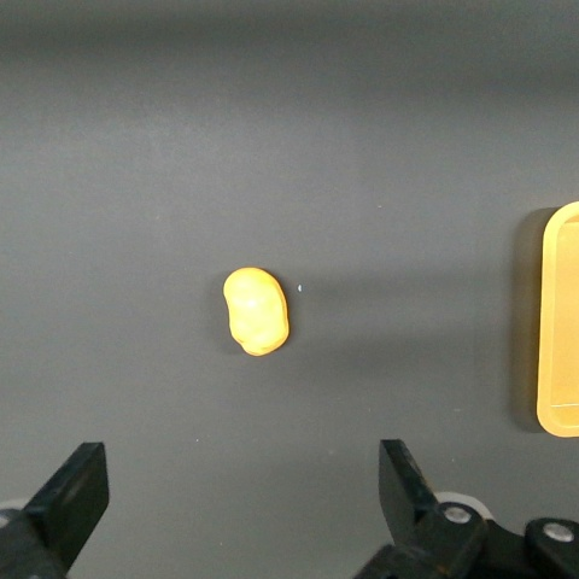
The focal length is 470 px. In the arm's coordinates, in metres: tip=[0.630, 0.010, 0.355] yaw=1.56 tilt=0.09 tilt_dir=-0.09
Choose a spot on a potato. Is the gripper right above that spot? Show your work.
Potato: pixel (256, 311)
Where the gripper would land: (265, 303)
Error right in the image ≈ -0.010 m
Error up in the image ≈ -0.009 m
Image right, in the arm's axes = (cos(yaw), sin(yaw)) = (cos(1.56), sin(1.56)) = (0.011, 1.000)
Image up, in the arm's axes = (-sin(yaw), cos(yaw)) = (-1.000, 0.011)
Move = error right × image right + error up × image up = -0.010 × (0.011, 1.000) + (-0.009) × (-1.000, 0.011) = (0.009, -0.010) m
Target = tip + move = (0.630, 0.010) + (0.009, -0.010) = (0.639, 0.000) m
Length of the move = √(0.009² + (-0.010)²) = 0.013 m
Lined up (within 0.02 m)? 0.013 < 0.02, so yes
